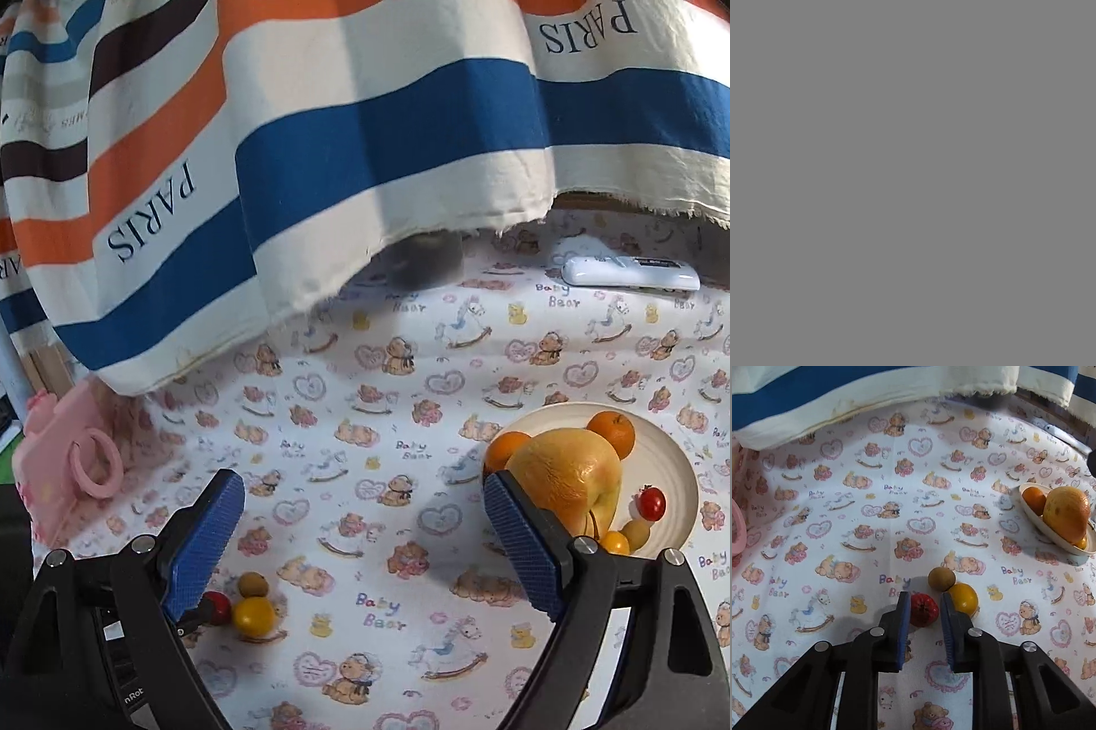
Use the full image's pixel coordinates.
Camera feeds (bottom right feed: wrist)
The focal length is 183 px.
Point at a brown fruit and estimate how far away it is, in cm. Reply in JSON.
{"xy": [942, 578], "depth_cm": 15.4}
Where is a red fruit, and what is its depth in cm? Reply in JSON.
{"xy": [923, 609], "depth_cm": 13.4}
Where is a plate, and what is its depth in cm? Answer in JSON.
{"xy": [1028, 506], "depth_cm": 24.3}
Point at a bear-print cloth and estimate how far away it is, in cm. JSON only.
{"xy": [864, 536], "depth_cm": 20.3}
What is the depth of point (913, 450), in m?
0.24
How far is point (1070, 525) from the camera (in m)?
0.18
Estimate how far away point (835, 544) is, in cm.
19.0
